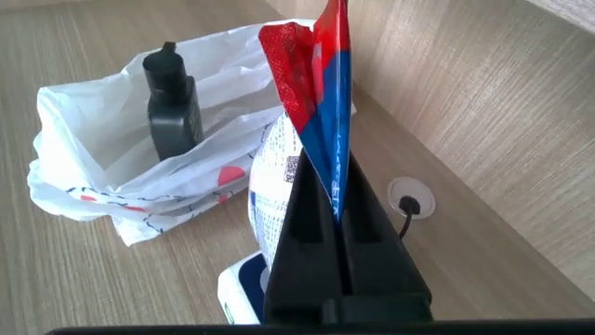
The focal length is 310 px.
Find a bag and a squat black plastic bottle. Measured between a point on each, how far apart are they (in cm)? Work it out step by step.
Bag: pixel (99, 176), depth ≈ 24.8 cm
Squat black plastic bottle: pixel (172, 108), depth ≈ 26.3 cm
Difference in the image plane ≈ 7.9 cm
Depth difference = 26.3 - 24.8 = 1.5 cm
Total distance = sqrt(difference in the image plane^2 + depth difference^2) = sqrt(7.9^2 + 1.5^2) = 8.0 cm
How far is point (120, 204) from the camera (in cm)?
26.0
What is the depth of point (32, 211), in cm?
28.2
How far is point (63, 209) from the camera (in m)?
0.266
